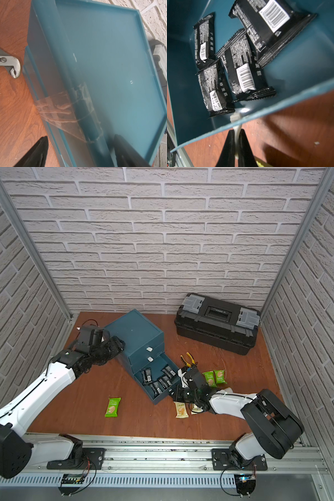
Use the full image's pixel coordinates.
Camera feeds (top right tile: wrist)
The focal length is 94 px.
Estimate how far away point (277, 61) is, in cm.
9.0
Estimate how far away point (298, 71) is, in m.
0.078
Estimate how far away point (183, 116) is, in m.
0.131
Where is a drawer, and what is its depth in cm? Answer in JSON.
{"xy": [296, 69], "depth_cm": 8.0}
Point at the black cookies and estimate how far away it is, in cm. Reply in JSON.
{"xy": [243, 72], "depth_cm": 9.8}
